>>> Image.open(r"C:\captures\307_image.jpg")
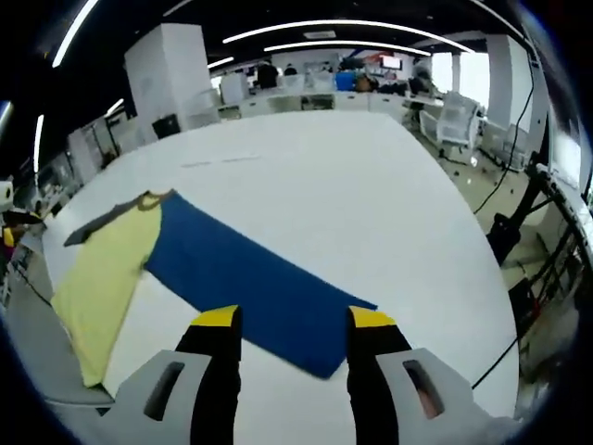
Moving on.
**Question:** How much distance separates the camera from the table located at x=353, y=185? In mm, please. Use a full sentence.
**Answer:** Seen from the camera, the table located at x=353, y=185 lies at a depth of 330 millimetres.

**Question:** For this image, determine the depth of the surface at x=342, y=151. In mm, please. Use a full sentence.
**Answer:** The surface at x=342, y=151 has a depth from the camera of 450 millimetres.

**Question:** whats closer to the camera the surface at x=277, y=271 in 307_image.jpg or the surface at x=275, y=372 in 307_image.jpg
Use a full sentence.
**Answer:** Comparing the surface at x=277, y=271 in 307_image.jpg with the surface at x=275, y=372 in 307_image.jpg, the nearer to the camera is the surface at x=275, y=372 in 307_image.jpg.

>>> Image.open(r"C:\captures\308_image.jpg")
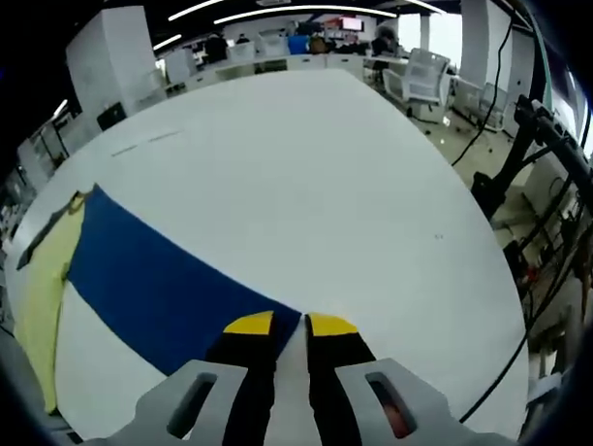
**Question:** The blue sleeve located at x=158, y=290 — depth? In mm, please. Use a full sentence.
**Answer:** The depth of the blue sleeve located at x=158, y=290 is 136 millimetres.

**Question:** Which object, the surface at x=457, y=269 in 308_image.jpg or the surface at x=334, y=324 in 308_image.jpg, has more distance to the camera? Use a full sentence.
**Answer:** Of the pair the surface at x=457, y=269 in 308_image.jpg and the surface at x=334, y=324 in 308_image.jpg, the one farther out is the surface at x=457, y=269 in 308_image.jpg.

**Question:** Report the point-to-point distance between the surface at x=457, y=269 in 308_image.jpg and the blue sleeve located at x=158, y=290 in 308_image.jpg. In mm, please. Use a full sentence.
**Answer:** Between the surface at x=457, y=269 in 308_image.jpg and the blue sleeve located at x=158, y=290 in 308_image.jpg, the distance is 246 millimetres.

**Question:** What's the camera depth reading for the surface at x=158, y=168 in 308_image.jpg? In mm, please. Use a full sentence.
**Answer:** In camera coordinates, the surface at x=158, y=168 in 308_image.jpg has a depth of 273 millimetres.

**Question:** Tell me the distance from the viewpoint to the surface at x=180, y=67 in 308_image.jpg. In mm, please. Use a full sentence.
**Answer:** The z-distance from the camera to the surface at x=180, y=67 in 308_image.jpg is 1561 millimetres.

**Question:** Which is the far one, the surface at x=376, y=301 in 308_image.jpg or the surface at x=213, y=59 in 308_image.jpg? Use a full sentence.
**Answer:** Of the pair the surface at x=376, y=301 in 308_image.jpg and the surface at x=213, y=59 in 308_image.jpg, the one farther out is the surface at x=213, y=59 in 308_image.jpg.

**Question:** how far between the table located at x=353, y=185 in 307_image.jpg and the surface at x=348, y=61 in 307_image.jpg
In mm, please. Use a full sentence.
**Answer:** The straight-line distance between the table located at x=353, y=185 in 307_image.jpg and the surface at x=348, y=61 in 307_image.jpg is 6250 millimetres.

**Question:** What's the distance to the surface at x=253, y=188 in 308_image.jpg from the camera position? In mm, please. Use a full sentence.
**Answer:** The distance from the camera to the surface at x=253, y=188 in 308_image.jpg is 209 millimetres.

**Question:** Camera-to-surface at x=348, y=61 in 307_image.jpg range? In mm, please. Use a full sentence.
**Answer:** From the lens, the surface at x=348, y=61 in 307_image.jpg is about 4167 millimetres away.

